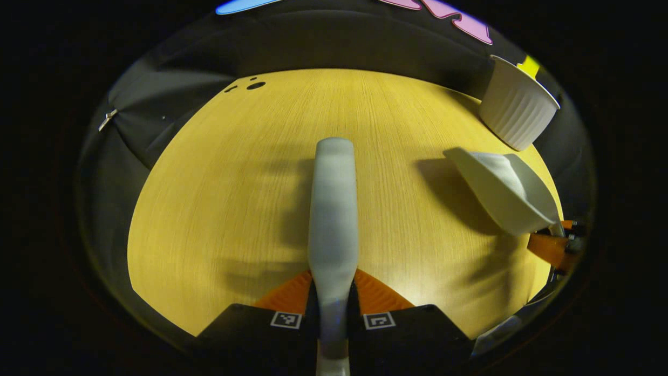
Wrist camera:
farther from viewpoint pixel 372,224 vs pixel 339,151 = pixel 372,224
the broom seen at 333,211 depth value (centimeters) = 12
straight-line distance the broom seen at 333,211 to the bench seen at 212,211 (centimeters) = 16
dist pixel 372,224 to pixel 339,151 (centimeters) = 9
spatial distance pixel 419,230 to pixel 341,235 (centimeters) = 10
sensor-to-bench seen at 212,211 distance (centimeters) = 18
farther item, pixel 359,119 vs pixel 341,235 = pixel 359,119
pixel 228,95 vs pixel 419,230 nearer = pixel 419,230
